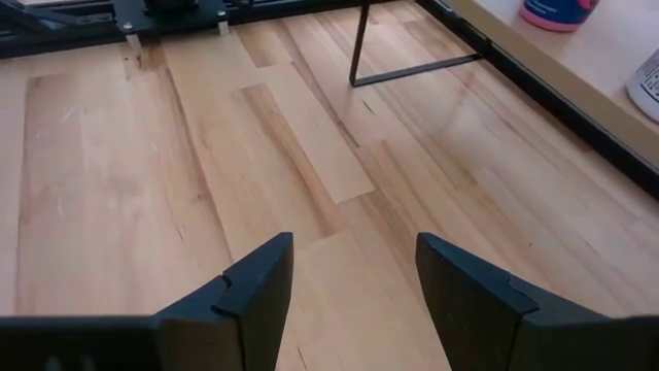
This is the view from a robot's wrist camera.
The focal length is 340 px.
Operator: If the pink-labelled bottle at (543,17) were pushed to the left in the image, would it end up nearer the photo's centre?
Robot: yes
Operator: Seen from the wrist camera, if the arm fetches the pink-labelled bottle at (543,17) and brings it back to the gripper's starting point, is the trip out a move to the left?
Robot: no
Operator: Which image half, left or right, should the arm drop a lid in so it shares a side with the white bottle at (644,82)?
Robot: right
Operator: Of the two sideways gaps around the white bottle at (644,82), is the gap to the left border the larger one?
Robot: yes
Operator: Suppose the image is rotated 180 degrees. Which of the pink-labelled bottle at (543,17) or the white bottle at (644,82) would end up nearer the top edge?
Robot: the white bottle
